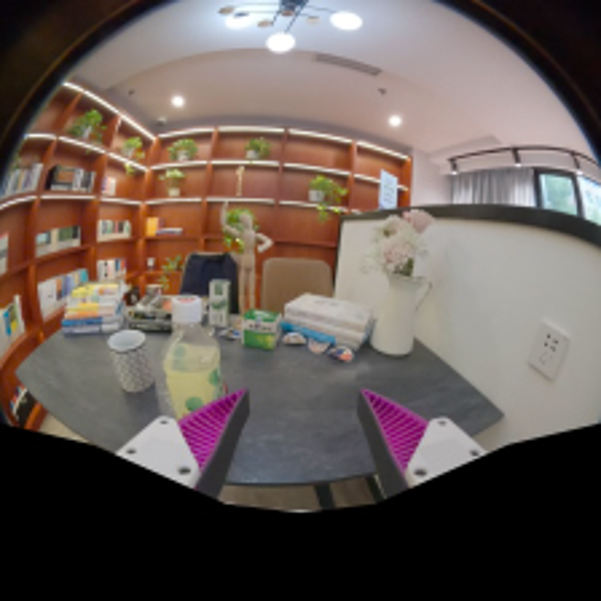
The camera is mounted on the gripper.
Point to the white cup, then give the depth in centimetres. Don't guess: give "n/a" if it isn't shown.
(130, 358), 30.7 cm
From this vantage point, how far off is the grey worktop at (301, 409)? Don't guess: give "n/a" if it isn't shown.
37.3 cm.
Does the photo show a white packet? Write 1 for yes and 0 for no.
1
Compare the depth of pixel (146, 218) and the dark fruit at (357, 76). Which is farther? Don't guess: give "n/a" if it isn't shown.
n/a
